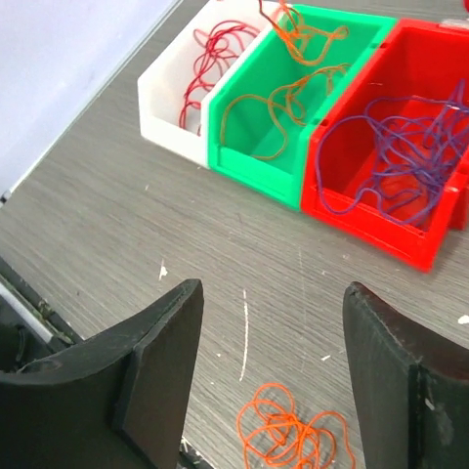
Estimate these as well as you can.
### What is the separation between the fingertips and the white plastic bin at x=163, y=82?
Roughly 39.9 cm.

